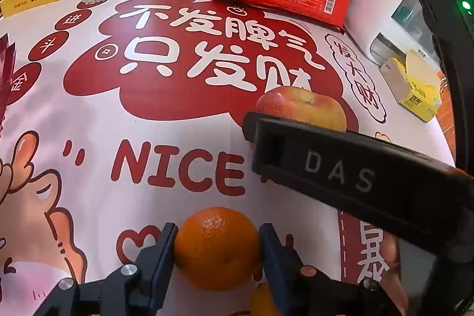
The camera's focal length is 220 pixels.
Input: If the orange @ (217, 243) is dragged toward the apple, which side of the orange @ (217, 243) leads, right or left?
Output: right
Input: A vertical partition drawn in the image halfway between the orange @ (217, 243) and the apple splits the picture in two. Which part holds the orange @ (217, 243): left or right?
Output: left
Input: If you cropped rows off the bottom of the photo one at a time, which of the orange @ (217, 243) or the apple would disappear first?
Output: the orange
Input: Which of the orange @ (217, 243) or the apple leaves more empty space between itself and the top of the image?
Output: the orange
